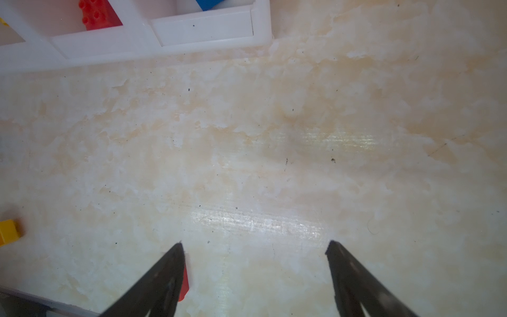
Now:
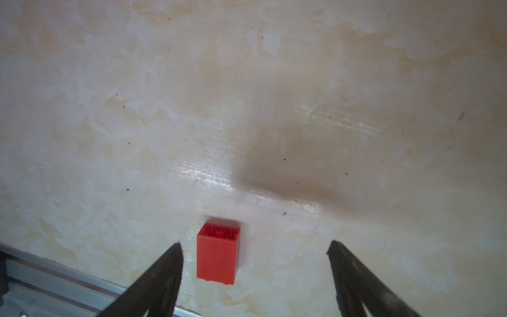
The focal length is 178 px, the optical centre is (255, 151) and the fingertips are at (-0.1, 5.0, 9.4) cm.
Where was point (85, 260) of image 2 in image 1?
[94, 301]
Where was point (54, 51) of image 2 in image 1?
[73, 167]
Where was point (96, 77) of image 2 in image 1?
[94, 177]
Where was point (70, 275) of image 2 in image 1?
[86, 315]
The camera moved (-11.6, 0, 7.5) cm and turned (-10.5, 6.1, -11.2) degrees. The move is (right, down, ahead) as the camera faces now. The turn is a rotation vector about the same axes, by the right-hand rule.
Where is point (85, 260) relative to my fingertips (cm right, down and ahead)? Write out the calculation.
Same point in image 1: (94, 301)
Lens distortion: small
With the camera's turn undone = (94, 301) rotated by (10.5, -6.1, 11.2) degrees = (54, 231)
Parallax in x = 54 − 85 = -31 px
Pixels from centre = 54 − 255 = -201 px
Depth = (focal length × move right − pixels from centre × move ahead) / parallax = (178 × (-11.6) − (-201) × 7.5) / (-31) = (-2064.8 − (-1507.5)) / (-31) = -557.3 / (-31) = 18.0 cm
Right of the camera ≈ -17.2 cm
Down from the camera ≈ 10.3 cm
From the fingertips = (right, down, depth) − fingertips = (-17.2, 10.3, 18.0) − (-0.1, 5.0, 9.4) = (-17.1, 5.3, 8.6) cm
Between the fingers? no
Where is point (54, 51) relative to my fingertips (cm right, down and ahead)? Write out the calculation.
Same point in image 1: (73, 167)
Lens distortion: small, but non-square pixels can throw off triangulation
Depth ≈ 13.9 cm
Right of the camera ≈ -15.7 cm
Down from the camera ≈ -7.3 cm
From the fingertips = (right, down, depth) − fingertips = (-15.7, -7.3, 13.9) − (-0.1, 5.0, 9.4) = (-15.6, -12.3, 4.5) cm
Between the fingers? no
